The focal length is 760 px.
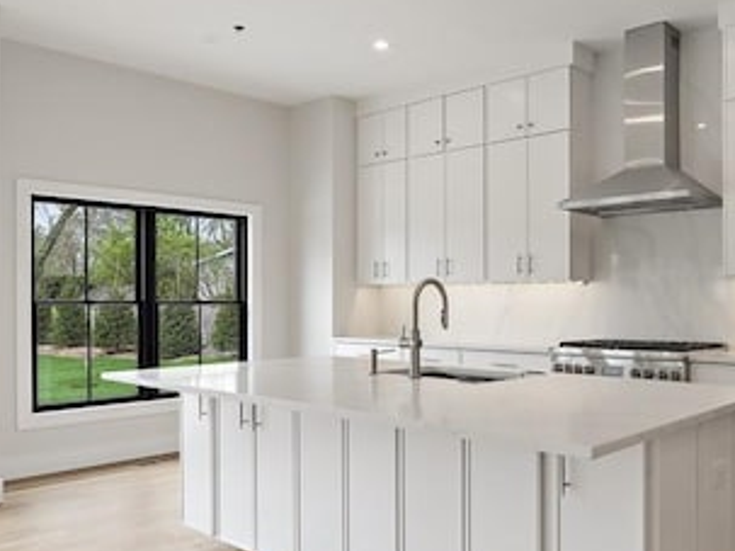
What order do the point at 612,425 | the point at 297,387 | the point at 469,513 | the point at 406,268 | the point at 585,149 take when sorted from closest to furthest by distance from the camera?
the point at 612,425
the point at 469,513
the point at 297,387
the point at 585,149
the point at 406,268

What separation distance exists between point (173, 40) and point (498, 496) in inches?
160

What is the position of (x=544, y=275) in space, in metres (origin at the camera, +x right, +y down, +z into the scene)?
(1.27, 0.00, 5.24)

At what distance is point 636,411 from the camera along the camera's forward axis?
2112 mm

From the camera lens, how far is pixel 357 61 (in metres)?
5.58

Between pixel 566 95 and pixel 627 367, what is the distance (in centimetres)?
199

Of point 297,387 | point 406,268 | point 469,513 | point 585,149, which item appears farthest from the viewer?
point 406,268

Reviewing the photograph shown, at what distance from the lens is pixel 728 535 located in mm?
2314

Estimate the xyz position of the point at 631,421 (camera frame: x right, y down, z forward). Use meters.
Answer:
(0.71, 0.39, 1.95)

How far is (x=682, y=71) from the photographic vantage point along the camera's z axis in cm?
476

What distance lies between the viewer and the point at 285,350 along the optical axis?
686 cm

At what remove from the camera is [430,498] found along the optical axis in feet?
8.31

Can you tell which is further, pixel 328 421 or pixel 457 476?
pixel 328 421

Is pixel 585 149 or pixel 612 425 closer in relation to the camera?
pixel 612 425

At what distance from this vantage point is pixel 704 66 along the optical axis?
467cm

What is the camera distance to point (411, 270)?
6.18 meters

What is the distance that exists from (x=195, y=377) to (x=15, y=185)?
272 cm

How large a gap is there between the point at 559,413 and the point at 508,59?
381cm

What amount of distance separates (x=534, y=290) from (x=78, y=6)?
3.57 metres

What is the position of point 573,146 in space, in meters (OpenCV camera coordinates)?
(1.45, -0.90, 5.15)

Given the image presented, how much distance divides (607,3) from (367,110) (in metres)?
2.65

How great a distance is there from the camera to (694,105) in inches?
186
